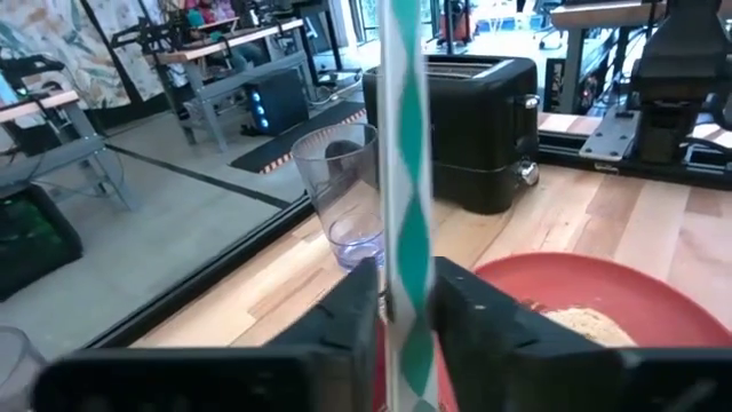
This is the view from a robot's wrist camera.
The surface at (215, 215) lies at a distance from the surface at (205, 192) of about 0.39 meters.
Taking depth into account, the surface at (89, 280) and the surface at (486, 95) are 2.28 meters apart.
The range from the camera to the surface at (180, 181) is 2.84 meters.
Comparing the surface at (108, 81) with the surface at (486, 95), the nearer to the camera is the surface at (486, 95).
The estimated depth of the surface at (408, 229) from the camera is 0.09 meters.
